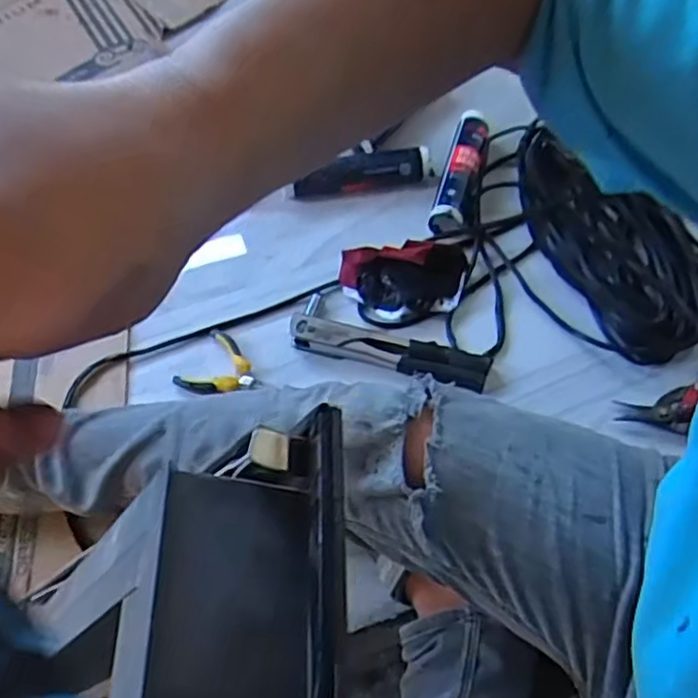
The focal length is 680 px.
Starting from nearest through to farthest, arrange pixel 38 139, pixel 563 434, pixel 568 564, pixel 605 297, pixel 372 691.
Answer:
1. pixel 38 139
2. pixel 568 564
3. pixel 563 434
4. pixel 372 691
5. pixel 605 297

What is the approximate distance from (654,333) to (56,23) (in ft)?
3.843

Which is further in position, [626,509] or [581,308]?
[581,308]

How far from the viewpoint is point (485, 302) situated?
2.829 feet

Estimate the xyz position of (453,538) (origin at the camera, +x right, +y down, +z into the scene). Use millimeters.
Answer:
(80, 145, 519)

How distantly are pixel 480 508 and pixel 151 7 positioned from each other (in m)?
1.122

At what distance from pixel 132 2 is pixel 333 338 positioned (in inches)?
33.25

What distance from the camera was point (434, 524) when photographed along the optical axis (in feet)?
1.706

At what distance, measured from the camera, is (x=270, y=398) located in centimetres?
59.7

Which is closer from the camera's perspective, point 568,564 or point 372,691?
point 568,564

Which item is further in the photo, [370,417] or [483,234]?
[483,234]

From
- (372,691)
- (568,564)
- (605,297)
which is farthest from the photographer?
(605,297)

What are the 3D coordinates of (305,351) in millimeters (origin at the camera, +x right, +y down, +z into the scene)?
(-53, 3, 826)

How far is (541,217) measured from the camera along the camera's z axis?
901 millimetres

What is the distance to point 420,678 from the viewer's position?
57.8cm

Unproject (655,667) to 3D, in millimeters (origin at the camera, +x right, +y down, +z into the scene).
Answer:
(189, 197, 420)

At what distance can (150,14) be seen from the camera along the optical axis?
1.229m

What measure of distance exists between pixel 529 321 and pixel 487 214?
0.587ft

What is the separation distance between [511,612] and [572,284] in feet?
1.467

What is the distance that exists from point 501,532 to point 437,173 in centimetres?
59.1

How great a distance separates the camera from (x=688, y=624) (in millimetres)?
373

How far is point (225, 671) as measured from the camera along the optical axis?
0.188 metres

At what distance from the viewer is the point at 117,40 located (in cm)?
121.1
